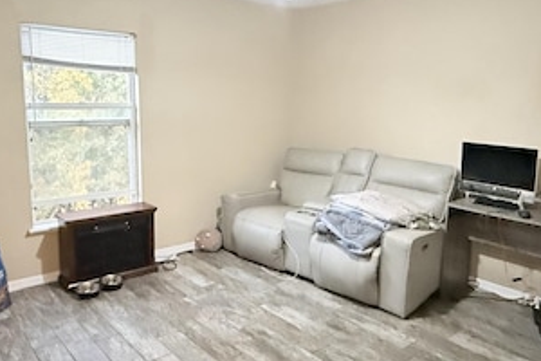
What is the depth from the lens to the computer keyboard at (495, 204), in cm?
322.9
